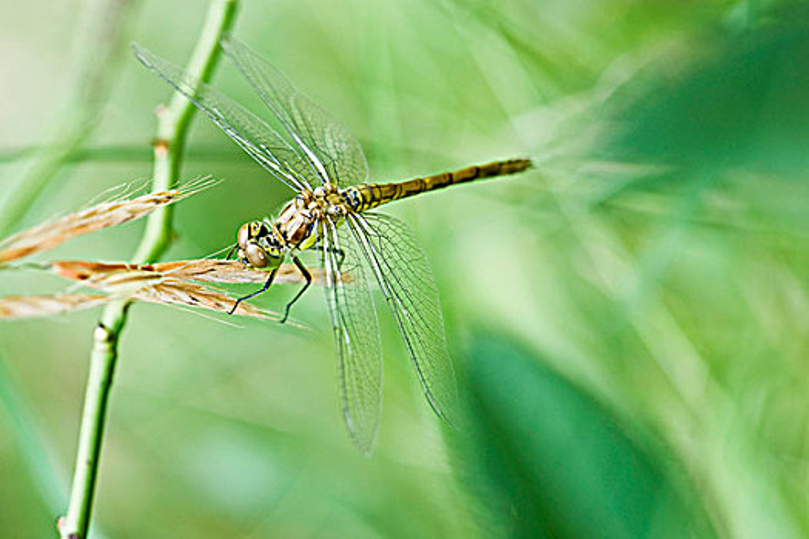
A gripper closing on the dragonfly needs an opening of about 5 cm.
